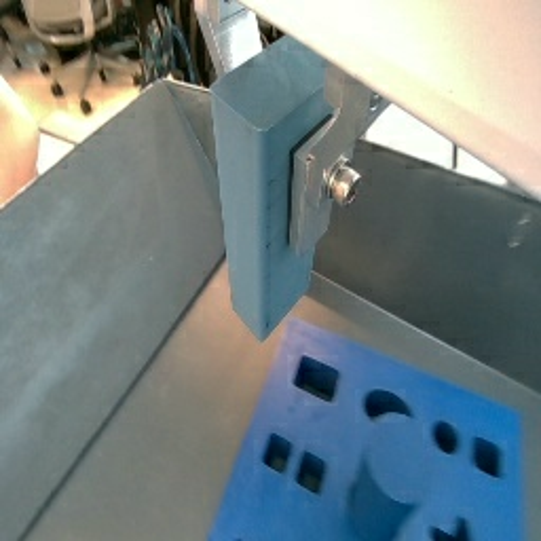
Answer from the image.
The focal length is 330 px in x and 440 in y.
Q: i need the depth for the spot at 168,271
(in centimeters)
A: Looks like 44.5 centimeters.
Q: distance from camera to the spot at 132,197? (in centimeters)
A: Close to 43.2 centimeters.
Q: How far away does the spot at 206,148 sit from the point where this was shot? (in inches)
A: That's 19.5 inches.
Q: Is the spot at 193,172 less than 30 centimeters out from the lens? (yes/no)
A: No
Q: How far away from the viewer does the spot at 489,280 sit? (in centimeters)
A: Depth: 34.4 centimeters.
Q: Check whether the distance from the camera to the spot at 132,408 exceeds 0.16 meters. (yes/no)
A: Yes
